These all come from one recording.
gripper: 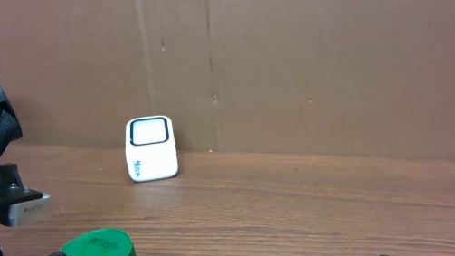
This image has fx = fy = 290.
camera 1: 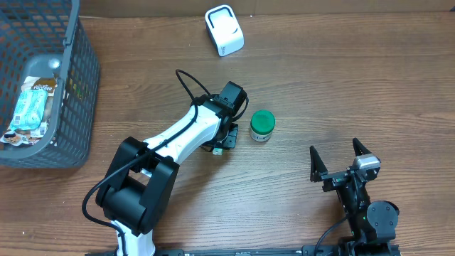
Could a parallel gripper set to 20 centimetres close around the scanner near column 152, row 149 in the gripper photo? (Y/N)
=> Y
